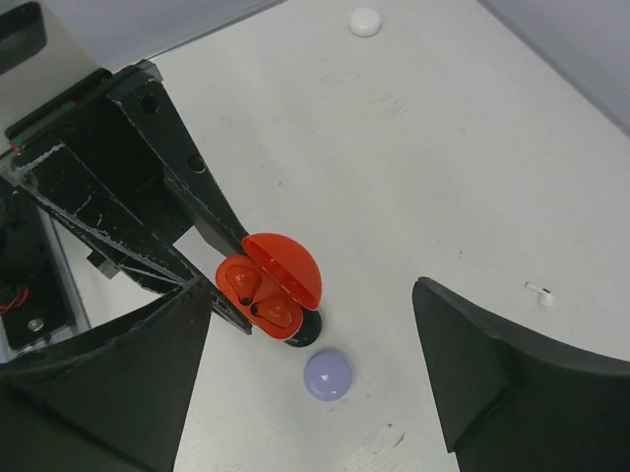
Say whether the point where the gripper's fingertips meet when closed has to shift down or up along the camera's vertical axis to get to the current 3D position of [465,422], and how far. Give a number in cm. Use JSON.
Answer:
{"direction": "down", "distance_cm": 3.1}

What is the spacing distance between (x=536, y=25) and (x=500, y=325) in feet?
2.11

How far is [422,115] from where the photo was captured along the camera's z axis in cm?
52.4

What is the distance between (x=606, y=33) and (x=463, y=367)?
590 millimetres

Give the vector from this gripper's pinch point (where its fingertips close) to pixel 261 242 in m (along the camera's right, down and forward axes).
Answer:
(-0.024, -0.016, 0.028)

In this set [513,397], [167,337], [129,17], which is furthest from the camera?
[129,17]

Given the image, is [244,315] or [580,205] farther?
[580,205]

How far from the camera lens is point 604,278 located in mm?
434

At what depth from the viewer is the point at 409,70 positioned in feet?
1.82

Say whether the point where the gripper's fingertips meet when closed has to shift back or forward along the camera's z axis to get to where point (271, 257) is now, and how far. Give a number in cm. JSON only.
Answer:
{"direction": "forward", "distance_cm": 2.7}

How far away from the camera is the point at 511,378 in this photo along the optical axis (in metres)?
0.08

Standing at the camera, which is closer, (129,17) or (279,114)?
(279,114)

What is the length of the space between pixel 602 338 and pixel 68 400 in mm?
501

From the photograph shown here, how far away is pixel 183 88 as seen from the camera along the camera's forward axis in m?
0.55

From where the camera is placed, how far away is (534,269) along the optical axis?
0.44 metres

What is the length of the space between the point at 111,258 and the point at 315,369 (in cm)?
25.4

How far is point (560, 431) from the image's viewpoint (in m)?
0.06

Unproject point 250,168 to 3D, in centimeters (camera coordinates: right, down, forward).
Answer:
(-8.6, -9.2, 50.0)

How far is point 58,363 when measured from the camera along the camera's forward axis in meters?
0.07

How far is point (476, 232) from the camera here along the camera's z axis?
1.507 feet

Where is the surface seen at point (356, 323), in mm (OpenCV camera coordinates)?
(45, 93, 424)

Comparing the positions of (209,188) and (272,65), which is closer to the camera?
(209,188)

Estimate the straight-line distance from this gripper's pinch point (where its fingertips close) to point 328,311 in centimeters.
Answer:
28.8

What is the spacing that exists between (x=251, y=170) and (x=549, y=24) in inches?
18.76

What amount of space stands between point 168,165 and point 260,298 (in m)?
0.07

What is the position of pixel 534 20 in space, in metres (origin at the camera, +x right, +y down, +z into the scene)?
(0.323, -0.325, 0.563)

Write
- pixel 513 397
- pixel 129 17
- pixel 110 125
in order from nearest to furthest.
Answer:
pixel 513 397
pixel 110 125
pixel 129 17
